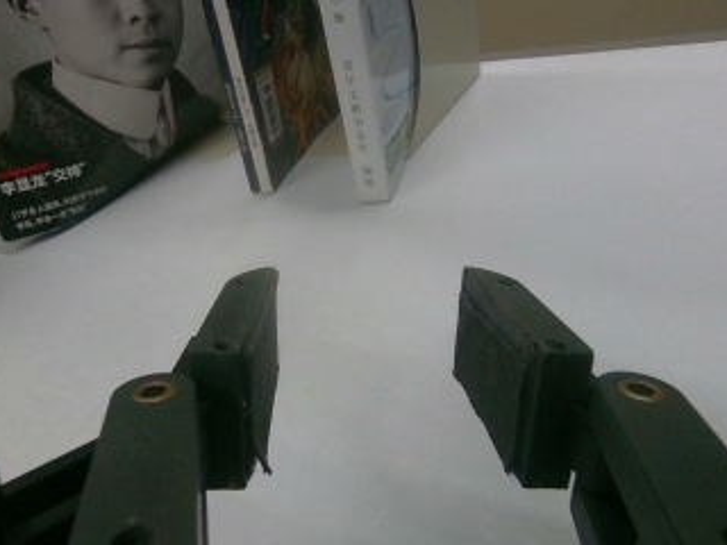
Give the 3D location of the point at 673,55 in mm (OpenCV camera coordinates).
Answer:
(198, -139, 332)

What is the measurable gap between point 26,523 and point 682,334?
0.579 feet

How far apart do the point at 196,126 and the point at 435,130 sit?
0.183 metres

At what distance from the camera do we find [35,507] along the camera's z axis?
0.193ft

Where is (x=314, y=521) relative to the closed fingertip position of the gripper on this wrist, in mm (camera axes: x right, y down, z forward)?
(-13, 59, 20)

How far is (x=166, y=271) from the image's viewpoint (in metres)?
0.244

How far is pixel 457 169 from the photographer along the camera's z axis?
0.271 m

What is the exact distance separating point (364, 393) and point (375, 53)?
15.0 cm

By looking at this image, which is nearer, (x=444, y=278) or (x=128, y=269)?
(x=444, y=278)

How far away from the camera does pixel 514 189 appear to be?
0.802 ft

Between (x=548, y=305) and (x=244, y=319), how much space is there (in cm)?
13.1

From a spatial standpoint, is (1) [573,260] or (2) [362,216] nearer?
(1) [573,260]

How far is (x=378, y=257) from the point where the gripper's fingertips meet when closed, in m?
0.110

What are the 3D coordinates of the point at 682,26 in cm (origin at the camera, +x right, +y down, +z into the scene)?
(79.0, -61.3, 129.0)

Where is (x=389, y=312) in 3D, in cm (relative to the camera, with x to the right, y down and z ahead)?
(1.0, 1.5, 19.2)

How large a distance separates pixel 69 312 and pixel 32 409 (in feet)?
0.200

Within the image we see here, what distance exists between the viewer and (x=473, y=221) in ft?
0.756

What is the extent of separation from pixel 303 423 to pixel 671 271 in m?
0.141

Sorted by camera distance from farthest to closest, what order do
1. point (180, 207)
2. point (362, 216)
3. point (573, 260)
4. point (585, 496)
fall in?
point (180, 207) → point (362, 216) → point (573, 260) → point (585, 496)

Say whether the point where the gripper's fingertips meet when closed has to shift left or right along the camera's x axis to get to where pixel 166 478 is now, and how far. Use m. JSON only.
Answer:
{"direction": "left", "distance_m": 0.021}

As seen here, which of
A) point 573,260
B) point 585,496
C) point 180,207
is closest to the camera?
point 585,496

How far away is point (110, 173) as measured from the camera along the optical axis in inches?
12.34

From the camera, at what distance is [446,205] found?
0.803 ft

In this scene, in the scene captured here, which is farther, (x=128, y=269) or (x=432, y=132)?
(x=432, y=132)

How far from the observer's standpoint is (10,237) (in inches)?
11.19

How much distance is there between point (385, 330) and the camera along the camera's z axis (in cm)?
18.5

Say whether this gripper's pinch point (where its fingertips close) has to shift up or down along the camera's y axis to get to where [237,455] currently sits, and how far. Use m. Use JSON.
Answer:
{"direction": "down", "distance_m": 0.020}
